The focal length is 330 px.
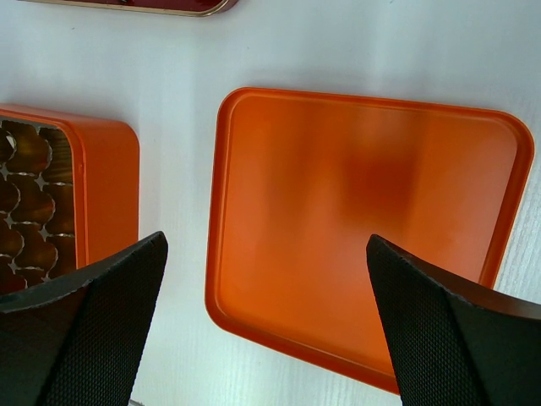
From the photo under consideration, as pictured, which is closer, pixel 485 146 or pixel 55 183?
pixel 485 146

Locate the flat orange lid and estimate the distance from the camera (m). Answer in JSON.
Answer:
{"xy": [363, 211], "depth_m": 0.212}

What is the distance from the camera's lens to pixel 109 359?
0.323 ft

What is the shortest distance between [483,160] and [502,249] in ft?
0.171

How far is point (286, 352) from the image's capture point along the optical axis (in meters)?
0.251

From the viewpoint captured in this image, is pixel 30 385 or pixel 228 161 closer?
pixel 30 385

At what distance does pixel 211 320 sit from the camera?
0.917ft

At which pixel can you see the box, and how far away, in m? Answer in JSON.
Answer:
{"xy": [106, 194], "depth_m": 0.248}

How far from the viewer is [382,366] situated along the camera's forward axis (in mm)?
229

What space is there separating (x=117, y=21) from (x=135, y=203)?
14.4 cm

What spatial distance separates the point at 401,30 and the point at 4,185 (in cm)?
32.9

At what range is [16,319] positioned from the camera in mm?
63

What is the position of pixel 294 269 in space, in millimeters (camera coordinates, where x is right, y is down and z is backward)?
(16, 48, -239)

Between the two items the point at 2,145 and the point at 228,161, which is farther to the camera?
the point at 2,145

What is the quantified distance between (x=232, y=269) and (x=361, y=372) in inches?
4.72

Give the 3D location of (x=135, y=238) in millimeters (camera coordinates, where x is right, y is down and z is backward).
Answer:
(-119, 32, -289)

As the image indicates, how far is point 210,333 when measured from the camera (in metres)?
0.283

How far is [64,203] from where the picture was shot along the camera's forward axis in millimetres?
260

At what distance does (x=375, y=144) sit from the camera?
201mm
